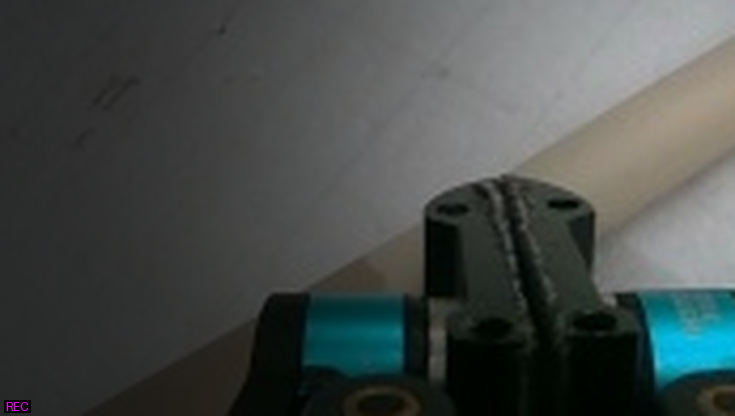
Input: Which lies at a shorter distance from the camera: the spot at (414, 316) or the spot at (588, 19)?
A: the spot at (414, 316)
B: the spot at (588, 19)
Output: A
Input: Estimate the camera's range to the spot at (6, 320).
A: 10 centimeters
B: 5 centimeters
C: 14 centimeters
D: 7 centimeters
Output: C
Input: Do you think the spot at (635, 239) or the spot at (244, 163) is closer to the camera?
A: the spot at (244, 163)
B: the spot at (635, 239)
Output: B
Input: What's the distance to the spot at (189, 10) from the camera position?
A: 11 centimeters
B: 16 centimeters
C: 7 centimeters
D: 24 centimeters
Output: B
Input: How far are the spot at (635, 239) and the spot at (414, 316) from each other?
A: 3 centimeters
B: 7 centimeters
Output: A
